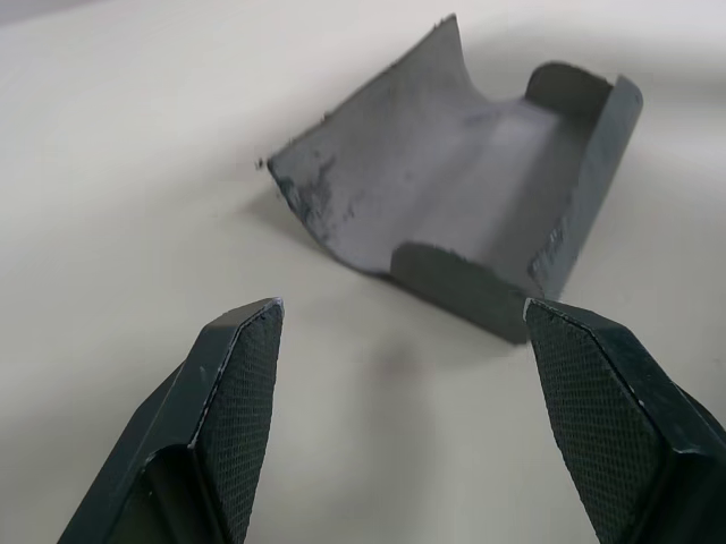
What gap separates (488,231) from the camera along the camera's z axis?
186mm

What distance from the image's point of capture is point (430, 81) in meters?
0.237

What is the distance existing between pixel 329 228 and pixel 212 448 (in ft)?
0.433

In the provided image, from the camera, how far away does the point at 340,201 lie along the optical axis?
0.194 m

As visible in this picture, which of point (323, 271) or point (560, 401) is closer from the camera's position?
point (560, 401)

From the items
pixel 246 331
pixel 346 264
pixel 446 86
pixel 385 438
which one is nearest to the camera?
pixel 246 331

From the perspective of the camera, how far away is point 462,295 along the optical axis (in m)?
0.149

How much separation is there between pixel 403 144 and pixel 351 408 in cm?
13.8

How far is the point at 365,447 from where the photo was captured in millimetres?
126

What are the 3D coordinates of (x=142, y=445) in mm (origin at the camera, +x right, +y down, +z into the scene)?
(-29, 23, 58)

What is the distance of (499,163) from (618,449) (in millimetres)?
172

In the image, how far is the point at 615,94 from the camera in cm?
19.5

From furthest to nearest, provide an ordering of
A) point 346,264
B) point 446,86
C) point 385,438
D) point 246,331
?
point 446,86 → point 346,264 → point 385,438 → point 246,331

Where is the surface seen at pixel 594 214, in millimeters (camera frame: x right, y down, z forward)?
(82, -21, 158)

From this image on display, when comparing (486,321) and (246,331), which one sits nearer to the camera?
(246,331)

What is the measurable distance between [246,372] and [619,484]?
0.061 meters

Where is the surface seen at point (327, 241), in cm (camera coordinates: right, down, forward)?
(-1.5, -1.3, 18.1)

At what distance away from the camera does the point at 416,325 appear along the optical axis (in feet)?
0.517

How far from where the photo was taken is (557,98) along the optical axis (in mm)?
232

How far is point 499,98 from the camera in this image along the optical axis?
0.259 metres

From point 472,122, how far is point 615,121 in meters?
0.073

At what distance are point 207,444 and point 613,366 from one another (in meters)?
0.060

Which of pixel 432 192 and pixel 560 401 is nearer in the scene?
pixel 560 401
